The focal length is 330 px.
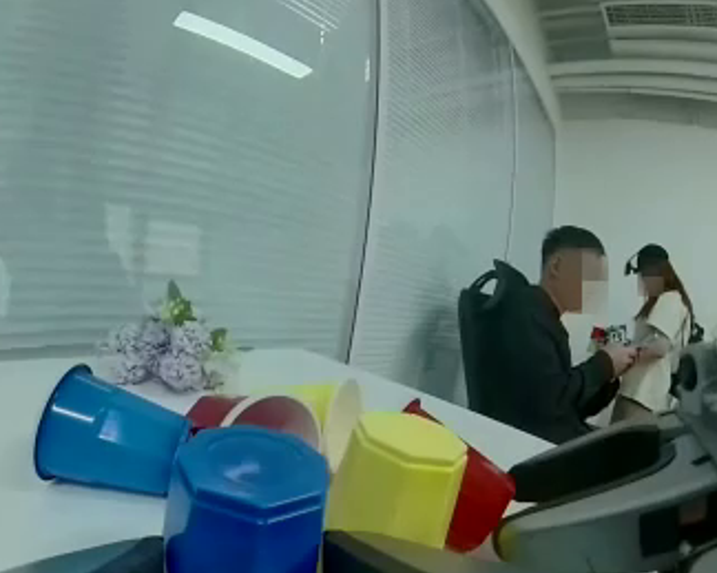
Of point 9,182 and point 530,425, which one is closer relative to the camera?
point 9,182

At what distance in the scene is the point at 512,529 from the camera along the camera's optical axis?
0.123 metres

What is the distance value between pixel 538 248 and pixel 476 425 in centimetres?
217.1

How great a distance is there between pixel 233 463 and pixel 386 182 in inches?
34.06

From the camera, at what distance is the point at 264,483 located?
76mm

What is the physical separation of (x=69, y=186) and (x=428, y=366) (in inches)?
45.42

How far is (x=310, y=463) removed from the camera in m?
0.091

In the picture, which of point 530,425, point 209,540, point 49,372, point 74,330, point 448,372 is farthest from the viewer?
point 448,372

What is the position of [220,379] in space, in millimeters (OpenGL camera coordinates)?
(-146, -98, -331)

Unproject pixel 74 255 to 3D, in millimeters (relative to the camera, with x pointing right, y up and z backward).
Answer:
(-371, 66, -353)

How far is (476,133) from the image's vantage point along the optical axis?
4.409 ft

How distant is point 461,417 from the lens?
1.412 feet

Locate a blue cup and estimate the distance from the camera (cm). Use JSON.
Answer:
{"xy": [242, 558], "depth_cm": 5.7}

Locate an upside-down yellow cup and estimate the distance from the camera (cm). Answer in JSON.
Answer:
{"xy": [403, 476], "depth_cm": 10.8}

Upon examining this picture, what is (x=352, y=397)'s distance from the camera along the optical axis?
0.229m

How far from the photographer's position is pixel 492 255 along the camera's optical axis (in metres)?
1.558

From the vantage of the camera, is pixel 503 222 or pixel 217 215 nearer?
pixel 217 215

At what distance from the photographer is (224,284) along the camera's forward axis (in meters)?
0.551

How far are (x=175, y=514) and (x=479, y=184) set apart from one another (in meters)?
1.473
